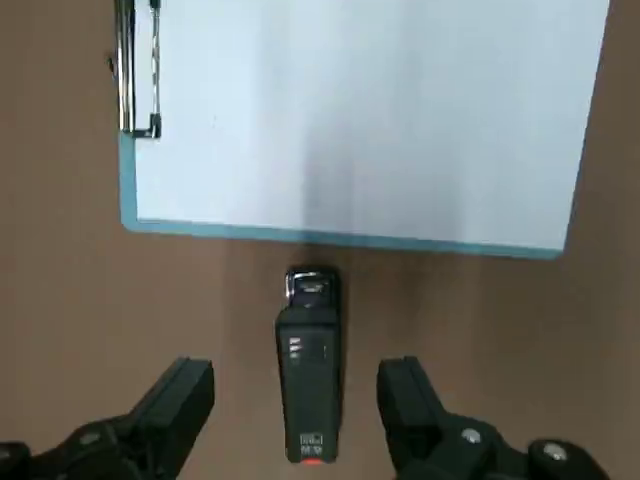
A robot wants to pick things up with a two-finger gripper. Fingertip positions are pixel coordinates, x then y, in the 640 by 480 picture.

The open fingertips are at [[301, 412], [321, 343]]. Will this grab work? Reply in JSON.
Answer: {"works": false, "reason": "too_narrow"}

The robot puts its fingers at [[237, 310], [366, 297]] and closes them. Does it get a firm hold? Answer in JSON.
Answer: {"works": false, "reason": "off_balance"}

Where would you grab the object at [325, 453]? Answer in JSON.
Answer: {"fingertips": [[267, 377], [355, 377]]}

